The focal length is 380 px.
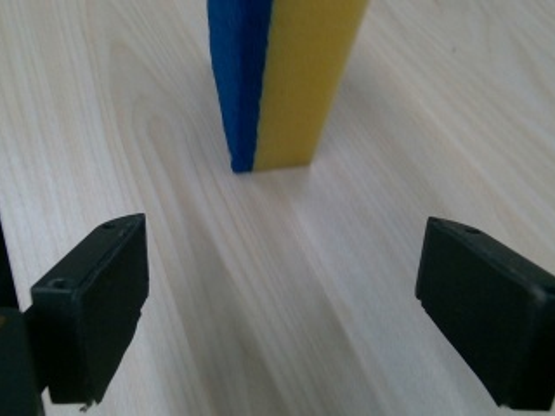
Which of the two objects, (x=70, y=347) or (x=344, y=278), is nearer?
(x=70, y=347)

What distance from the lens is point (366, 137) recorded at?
0.562ft

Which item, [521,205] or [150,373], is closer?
[150,373]

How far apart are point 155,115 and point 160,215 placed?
0.050 meters

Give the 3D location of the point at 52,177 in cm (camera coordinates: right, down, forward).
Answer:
(-9.3, -1.3, 14.9)

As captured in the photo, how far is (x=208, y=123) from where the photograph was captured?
0.546 ft

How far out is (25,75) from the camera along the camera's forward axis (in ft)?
0.553

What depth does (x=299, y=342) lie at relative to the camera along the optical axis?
13.3 cm

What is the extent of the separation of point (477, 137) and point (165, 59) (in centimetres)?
15.0

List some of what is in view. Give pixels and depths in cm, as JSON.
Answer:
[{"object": "sponge", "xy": [281, 82], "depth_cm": 11.4}]

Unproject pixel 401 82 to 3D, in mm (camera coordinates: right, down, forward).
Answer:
(59, -61, 187)

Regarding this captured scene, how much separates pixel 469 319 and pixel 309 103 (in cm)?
7.8

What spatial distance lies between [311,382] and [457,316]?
2.44 inches

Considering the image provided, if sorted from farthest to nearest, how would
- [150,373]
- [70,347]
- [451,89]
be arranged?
[451,89], [150,373], [70,347]

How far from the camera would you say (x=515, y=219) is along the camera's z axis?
16.1 cm

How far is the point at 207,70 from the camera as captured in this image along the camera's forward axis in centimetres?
17.9

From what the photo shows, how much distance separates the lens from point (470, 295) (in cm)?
8.1

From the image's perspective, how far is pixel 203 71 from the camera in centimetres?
17.9
